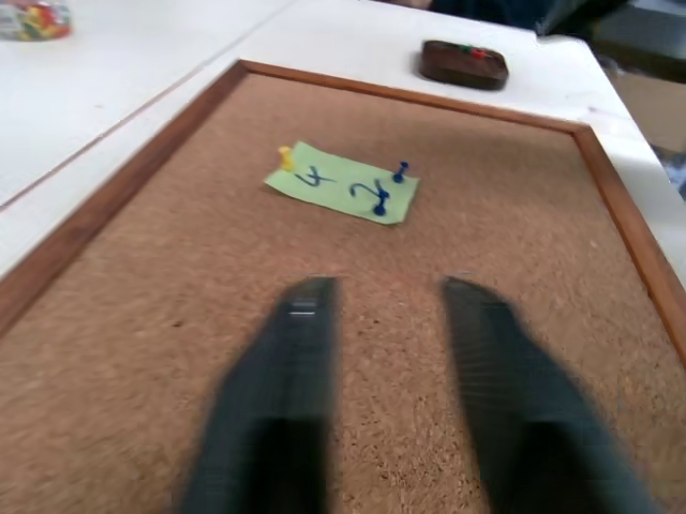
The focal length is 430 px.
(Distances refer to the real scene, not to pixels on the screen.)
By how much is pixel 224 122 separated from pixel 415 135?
132 mm

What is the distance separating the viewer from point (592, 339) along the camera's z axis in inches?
7.00

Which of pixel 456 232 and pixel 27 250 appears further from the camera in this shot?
pixel 456 232

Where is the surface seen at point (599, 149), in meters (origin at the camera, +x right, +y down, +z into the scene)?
(0.196, -0.085, 0.314)

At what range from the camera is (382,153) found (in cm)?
27.4

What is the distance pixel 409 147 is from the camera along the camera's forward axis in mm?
284

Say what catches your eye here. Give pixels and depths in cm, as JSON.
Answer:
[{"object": "tray", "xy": [465, 64], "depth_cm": 41.7}]

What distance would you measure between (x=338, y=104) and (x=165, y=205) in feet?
0.545

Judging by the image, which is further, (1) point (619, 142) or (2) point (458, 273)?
(1) point (619, 142)

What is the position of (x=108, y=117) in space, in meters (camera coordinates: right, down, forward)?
(-0.153, -0.096, 0.275)

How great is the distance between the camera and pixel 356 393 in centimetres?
14.8

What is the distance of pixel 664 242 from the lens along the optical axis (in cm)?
24.3

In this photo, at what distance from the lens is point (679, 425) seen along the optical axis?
5.98 inches

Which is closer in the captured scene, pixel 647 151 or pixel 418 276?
pixel 418 276

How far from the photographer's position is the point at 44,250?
17.6 cm

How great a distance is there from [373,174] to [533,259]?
0.334 feet

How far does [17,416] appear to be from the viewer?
130mm

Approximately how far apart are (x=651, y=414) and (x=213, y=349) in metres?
0.164
